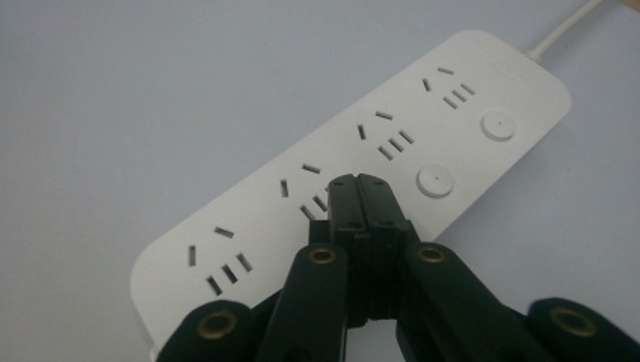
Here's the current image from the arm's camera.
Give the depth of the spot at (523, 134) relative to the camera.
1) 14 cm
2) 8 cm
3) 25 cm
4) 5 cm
1)
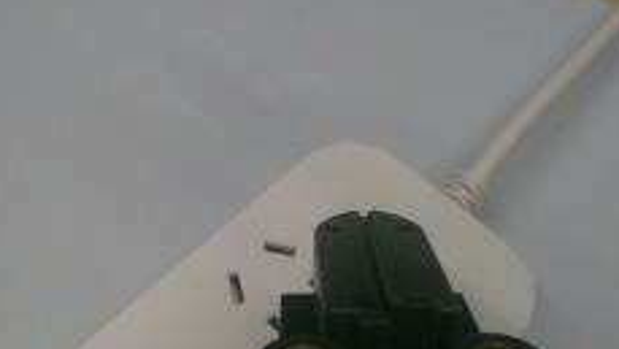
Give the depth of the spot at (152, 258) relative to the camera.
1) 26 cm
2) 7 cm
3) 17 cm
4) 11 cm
3)
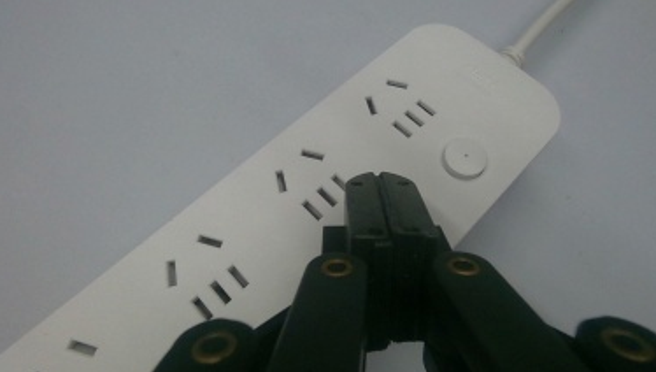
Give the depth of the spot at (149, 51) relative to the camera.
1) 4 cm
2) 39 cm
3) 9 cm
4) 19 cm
4)
